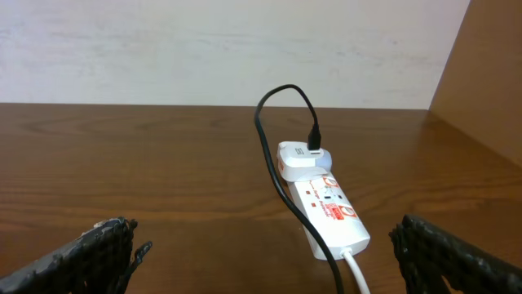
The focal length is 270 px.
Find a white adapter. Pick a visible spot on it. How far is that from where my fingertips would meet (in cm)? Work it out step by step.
Where the fingertips would meet: pixel (258, 243), depth ≈ 9.5 cm
White adapter: pixel (320, 198), depth ≈ 33.1 cm
Forward = object depth − fingertip depth = 33.1 − 9.5 = 23.6 cm
Right of the fingertips ≈ 7.7 cm
Down from the fingertips ≈ 3.2 cm
Total distance = √(forward² + right² + down²) = √(23.6² + 7.7² + 3.2²) = 25.0 cm
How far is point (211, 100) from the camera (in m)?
0.61
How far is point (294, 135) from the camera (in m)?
0.52
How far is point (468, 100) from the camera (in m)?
0.58
